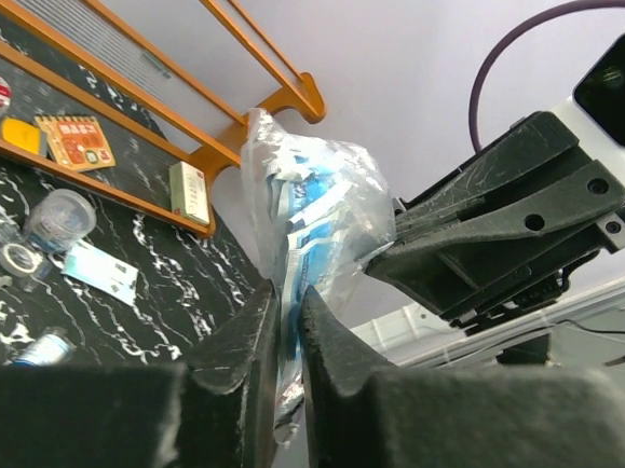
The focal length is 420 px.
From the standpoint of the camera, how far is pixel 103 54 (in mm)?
514

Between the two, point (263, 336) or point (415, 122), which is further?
point (415, 122)

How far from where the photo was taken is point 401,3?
0.728 m

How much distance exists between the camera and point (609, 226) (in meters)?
0.205

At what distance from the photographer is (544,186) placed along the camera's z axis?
0.674 ft

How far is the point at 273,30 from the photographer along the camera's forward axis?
0.789m

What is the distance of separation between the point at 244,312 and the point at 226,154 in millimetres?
568

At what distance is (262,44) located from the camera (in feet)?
2.136

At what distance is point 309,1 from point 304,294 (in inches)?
30.43

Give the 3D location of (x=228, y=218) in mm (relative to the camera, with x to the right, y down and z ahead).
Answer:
(-178, -33, 885)

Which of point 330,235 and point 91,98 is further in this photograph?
point 91,98

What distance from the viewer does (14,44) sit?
1.933 feet

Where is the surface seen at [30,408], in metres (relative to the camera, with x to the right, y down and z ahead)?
(-0.021, 0.013, 0.031)

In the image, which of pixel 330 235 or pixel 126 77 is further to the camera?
pixel 126 77

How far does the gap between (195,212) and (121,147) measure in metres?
0.161

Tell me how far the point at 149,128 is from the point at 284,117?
25.9 centimetres

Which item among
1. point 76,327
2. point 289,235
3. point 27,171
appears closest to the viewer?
point 289,235

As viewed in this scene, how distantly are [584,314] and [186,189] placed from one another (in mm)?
738

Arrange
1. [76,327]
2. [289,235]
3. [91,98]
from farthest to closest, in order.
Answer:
1. [91,98]
2. [76,327]
3. [289,235]

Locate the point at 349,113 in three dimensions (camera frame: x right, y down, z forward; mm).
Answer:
(69, -228, 805)

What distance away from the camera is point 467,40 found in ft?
2.373

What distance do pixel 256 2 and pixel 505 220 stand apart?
0.753m

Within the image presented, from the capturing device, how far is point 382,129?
79.7 cm
